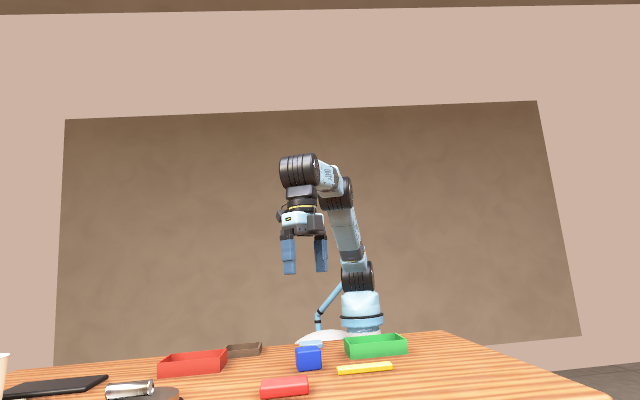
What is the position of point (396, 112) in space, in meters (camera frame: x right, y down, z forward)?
(1.013, -1.159, 5.024)

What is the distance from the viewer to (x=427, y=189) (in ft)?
15.94

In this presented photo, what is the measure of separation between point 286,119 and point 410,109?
1.65 m

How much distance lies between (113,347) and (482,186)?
482.6 cm

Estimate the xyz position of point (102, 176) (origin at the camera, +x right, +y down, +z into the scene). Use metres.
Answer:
(-2.626, -0.284, 4.580)

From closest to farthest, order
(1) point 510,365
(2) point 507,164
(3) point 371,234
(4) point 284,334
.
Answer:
(1) point 510,365, (4) point 284,334, (3) point 371,234, (2) point 507,164

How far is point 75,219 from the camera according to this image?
4463mm

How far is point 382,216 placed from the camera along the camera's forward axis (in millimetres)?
4747

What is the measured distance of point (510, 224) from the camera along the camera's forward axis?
4.85m

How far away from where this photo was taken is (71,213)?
4472 millimetres

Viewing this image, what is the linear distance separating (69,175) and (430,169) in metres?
4.45

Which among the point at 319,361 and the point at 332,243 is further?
the point at 332,243

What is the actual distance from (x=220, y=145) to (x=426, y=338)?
4.11 m

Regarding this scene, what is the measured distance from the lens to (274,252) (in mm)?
4565

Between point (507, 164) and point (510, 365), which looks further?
point (507, 164)

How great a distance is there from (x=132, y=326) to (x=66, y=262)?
1071mm

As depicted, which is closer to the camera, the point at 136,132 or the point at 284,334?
the point at 284,334

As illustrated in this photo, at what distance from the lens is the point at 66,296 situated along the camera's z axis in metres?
4.30

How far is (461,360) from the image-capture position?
84.6 cm

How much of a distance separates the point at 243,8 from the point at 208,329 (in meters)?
3.36

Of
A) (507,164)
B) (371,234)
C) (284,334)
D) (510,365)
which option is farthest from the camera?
(507,164)

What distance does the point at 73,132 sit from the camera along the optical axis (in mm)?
4652

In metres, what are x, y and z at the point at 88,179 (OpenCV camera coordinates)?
(-2.784, -0.246, 4.560)
